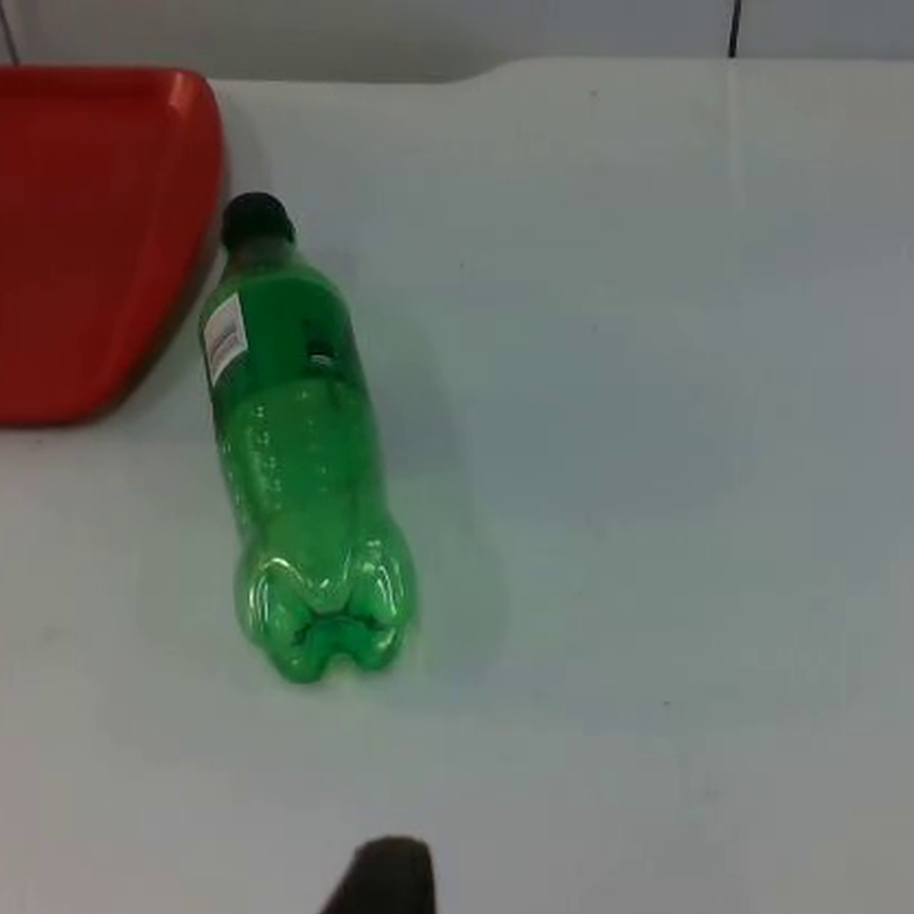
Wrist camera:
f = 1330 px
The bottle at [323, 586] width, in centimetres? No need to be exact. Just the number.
6
